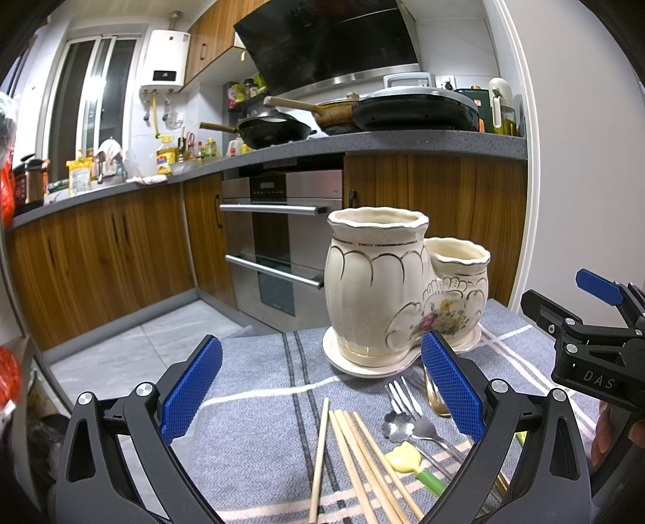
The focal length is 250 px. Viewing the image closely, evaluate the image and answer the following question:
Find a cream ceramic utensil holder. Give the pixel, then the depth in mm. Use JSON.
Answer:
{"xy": [379, 290], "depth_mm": 178}

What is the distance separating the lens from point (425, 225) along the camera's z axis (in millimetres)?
179

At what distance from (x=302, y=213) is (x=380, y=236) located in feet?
1.638

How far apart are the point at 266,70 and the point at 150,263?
1.274 m

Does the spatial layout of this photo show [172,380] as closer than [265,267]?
Yes

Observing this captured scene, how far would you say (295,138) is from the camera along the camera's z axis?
3.544ft

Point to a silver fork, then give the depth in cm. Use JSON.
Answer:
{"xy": [403, 399], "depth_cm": 19.5}

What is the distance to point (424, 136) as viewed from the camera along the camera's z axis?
41.9 cm

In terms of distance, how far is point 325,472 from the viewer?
0.432 feet

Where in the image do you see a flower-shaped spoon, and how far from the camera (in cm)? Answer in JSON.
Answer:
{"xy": [399, 423], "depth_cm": 16.9}

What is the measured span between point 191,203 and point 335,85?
0.971 meters

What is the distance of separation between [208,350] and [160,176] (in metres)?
1.354

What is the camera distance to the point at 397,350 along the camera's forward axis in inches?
8.12

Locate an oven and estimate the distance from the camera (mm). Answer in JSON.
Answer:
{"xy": [282, 242], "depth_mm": 798}

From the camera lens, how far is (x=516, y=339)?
0.803ft

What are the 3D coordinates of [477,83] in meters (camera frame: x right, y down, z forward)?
(0.643, -0.756, 0.659)

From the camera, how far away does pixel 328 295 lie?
0.211m

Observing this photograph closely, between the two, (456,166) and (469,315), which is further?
(456,166)

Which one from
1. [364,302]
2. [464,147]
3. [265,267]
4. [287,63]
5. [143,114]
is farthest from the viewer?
[143,114]

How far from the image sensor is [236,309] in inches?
45.81

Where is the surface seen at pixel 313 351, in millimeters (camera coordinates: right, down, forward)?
(-9, 94, 263)
